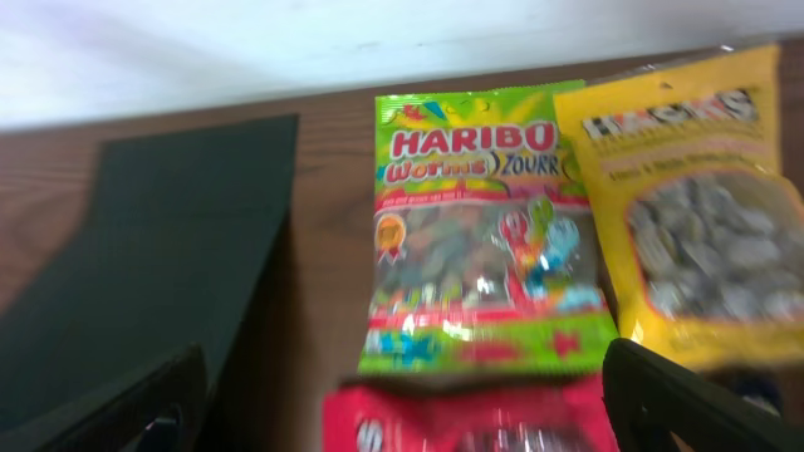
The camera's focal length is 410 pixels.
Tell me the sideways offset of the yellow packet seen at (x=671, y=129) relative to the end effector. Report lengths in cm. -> 15 to the right
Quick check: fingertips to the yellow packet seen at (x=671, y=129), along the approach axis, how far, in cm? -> 15
